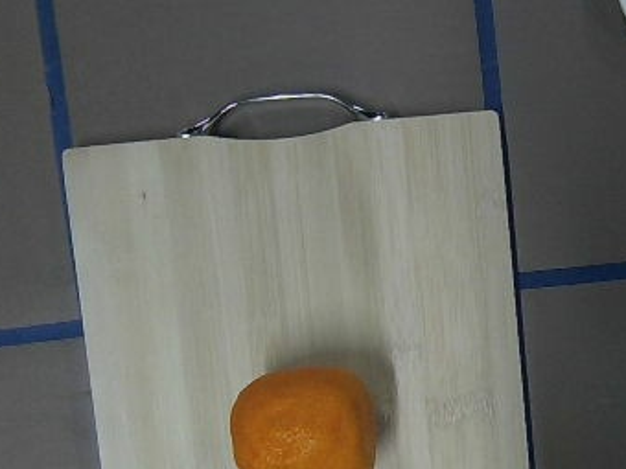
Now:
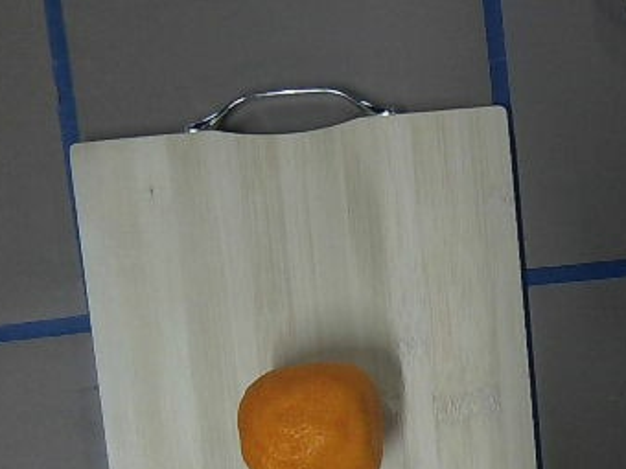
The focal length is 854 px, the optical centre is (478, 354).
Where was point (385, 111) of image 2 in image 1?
[378, 115]
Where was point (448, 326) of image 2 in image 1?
[440, 330]
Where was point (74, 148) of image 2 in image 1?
[67, 153]
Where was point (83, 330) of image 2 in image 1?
[76, 335]
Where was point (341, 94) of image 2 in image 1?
[334, 100]
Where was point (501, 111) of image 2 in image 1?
[493, 115]
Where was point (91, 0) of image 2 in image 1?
[83, 6]
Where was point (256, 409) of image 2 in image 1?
[249, 413]
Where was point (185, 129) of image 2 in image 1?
[177, 134]
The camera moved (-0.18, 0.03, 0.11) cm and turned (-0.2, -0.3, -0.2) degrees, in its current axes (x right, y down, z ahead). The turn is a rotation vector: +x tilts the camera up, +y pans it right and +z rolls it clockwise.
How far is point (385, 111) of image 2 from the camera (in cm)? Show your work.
Match in image 1: (378, 115)
Lens distortion: small
Without the rotation = (378, 115) rotated by (0.2, 0.3, 0.2) degrees = (383, 112)
Disparity in x = 383 − 385 = -2 px, too small to triangulate
Depth by eye ≈ 47.6 cm
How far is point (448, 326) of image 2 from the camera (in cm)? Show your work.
Match in image 1: (440, 330)
Lens distortion: small
Without the rotation = (440, 330) rotated by (0.2, 0.3, 0.2) degrees = (445, 327)
Disparity in x = 445 − 448 = -3 px, too small to triangulate
Depth by eye ≈ 48.0 cm
